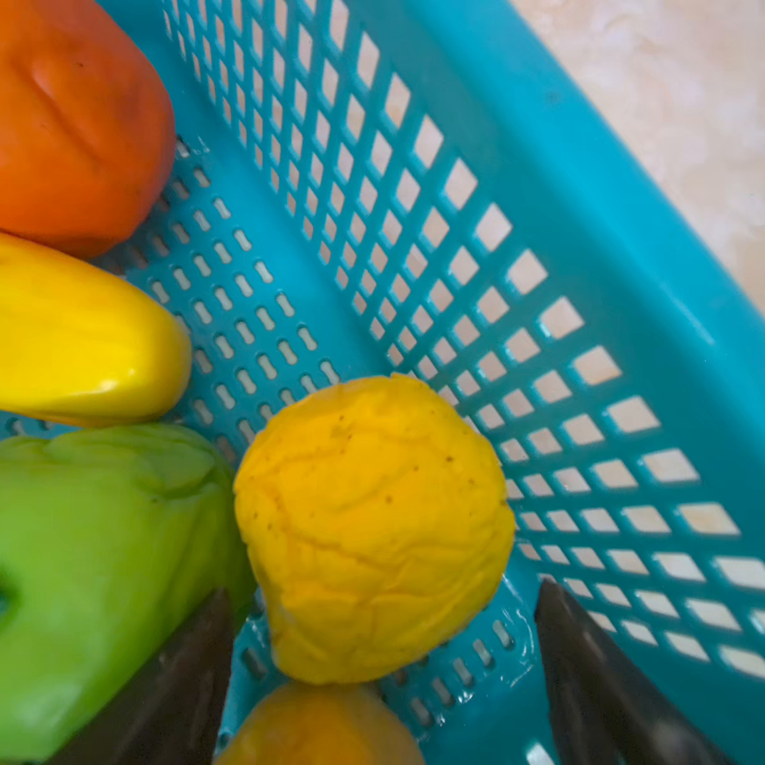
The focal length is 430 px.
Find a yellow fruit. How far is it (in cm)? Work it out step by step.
Location: (375, 519)
Edge pixels: (250, 559), (505, 492)
Apparent size = sqrt((505 - 250)**2 + (559 - 492)**2) = 264 px
Physical size ~ 5.5 cm
Distance = focal length * physical size / apparent size = 430 * 5.5 / 264 = 9.0 cm
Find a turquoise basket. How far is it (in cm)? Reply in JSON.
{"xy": [409, 213], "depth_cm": 10.5}
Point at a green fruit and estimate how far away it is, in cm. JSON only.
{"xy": [69, 546], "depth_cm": 7.2}
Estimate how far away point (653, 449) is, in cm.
8.2
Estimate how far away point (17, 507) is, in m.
0.073
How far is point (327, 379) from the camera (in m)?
0.162
